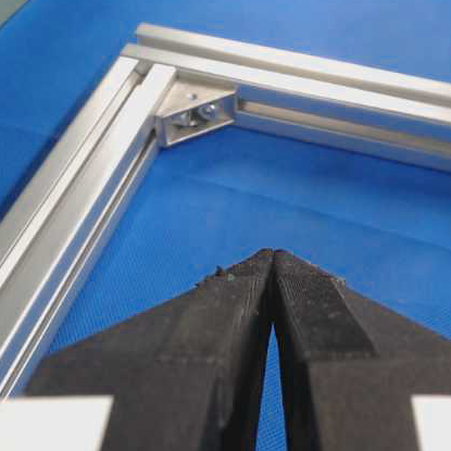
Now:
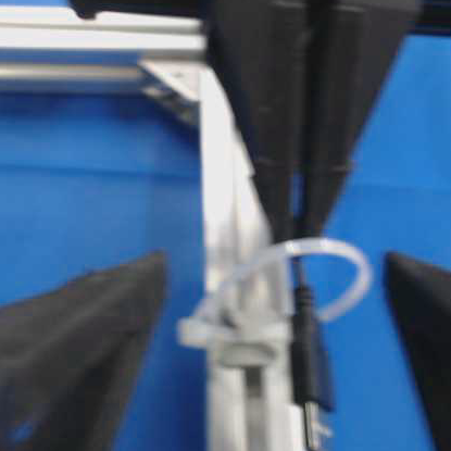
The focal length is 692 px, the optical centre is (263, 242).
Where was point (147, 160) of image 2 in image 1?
out of view
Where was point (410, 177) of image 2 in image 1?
out of view
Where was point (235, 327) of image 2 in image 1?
out of view
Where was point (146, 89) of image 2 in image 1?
out of view
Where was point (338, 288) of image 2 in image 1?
out of view
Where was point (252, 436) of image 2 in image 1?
out of view
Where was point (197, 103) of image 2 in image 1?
out of view
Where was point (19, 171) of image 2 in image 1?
out of view
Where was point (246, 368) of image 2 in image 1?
out of view
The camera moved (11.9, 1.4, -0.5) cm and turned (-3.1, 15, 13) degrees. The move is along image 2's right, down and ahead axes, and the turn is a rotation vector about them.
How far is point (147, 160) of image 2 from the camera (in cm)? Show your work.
In image 1: out of view, so can't triangulate
Estimated depth ~ 31.3 cm
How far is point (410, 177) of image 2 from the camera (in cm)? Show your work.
In image 1: out of view, so can't triangulate
Estimated depth ~ 32.2 cm
